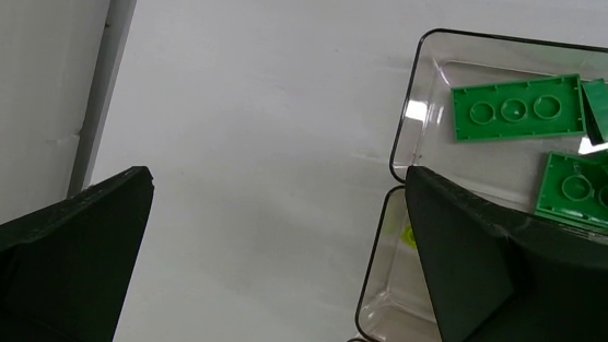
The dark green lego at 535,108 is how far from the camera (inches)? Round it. 9 inches
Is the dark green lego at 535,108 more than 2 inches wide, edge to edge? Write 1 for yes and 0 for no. 0
